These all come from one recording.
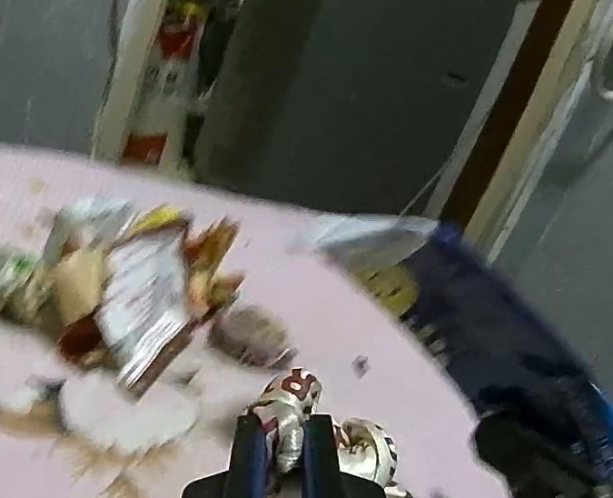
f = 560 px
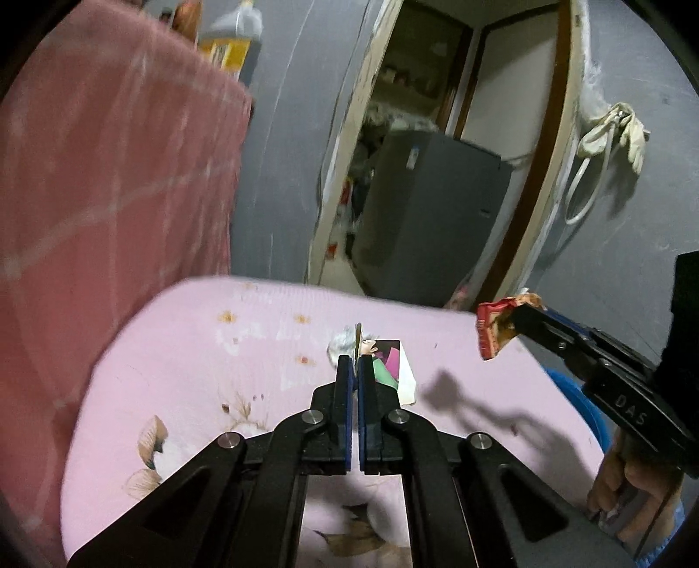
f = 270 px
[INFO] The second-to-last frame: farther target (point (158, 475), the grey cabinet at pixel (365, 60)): grey cabinet at pixel (365, 60)
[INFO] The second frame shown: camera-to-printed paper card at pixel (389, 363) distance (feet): 0.5
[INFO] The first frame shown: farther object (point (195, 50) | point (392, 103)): point (195, 50)
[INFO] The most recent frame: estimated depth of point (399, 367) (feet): 0.5
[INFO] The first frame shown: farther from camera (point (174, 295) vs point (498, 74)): point (498, 74)
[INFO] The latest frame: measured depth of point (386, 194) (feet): 3.9
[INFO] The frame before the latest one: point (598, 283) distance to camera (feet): 3.0
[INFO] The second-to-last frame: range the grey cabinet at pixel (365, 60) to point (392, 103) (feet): 0.4
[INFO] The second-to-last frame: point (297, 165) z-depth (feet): 4.1
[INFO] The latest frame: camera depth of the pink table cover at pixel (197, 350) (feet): 0.5
